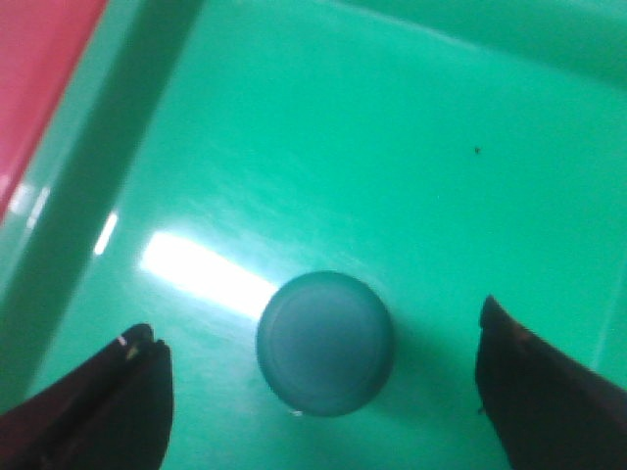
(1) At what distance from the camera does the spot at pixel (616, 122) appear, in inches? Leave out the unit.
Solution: 8.4
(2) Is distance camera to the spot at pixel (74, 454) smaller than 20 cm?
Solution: Yes
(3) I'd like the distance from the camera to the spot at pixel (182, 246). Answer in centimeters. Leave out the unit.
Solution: 21.2
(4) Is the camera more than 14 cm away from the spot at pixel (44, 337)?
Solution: Yes
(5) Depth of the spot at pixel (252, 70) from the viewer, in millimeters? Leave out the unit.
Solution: 229
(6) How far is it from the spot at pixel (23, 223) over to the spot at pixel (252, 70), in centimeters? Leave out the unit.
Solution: 11.8
